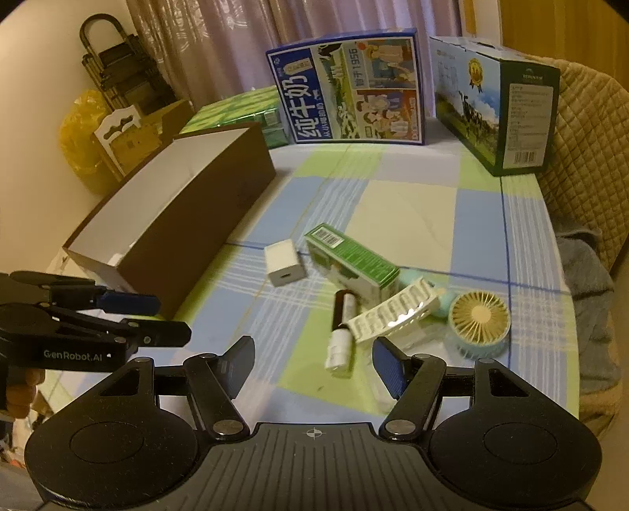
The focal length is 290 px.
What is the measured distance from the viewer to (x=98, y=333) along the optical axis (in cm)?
13.1

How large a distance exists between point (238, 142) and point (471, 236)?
1.174ft

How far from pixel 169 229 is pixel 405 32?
1.493 ft

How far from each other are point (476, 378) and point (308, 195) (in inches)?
16.45

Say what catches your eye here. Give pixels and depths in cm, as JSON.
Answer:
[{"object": "white cap", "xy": [341, 334], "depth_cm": 27.1}]

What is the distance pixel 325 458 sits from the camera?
4.8cm

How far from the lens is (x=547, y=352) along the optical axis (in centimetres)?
21.5

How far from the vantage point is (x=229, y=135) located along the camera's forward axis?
480 mm

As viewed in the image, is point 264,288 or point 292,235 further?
point 292,235

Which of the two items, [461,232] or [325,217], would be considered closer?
[461,232]

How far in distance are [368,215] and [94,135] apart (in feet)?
4.773

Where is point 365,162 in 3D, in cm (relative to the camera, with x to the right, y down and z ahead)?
(9.1, -18.5, 48.3)

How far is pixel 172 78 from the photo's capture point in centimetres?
135.4

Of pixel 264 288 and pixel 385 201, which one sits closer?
pixel 264 288

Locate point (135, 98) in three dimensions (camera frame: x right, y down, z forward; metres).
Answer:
(-1.061, -1.020, 1.291)

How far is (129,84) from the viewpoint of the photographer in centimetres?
123.2

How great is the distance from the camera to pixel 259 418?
252mm

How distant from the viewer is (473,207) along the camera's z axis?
14.13 inches
